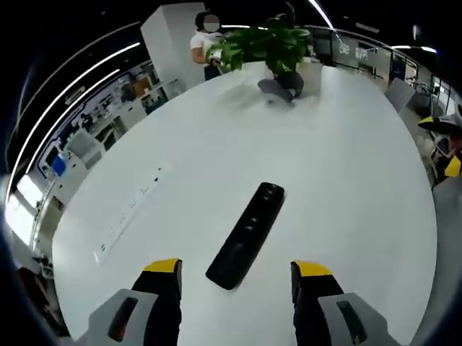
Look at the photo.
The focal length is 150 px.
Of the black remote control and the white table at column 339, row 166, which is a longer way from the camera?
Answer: white table
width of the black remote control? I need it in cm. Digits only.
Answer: 4.2
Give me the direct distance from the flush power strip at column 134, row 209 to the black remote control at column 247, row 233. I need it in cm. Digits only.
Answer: 24.4
